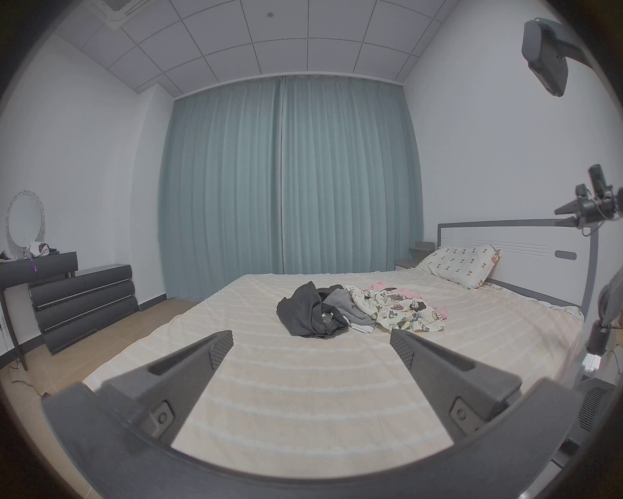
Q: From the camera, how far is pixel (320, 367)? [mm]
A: 396 millimeters
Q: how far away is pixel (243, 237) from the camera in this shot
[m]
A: 1.765 meters
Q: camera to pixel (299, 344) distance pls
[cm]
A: 51.0 centimeters
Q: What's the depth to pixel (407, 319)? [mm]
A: 558 millimeters
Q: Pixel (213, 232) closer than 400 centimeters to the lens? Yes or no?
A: Yes
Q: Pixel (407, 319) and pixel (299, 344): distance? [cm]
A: 41.1 centimeters
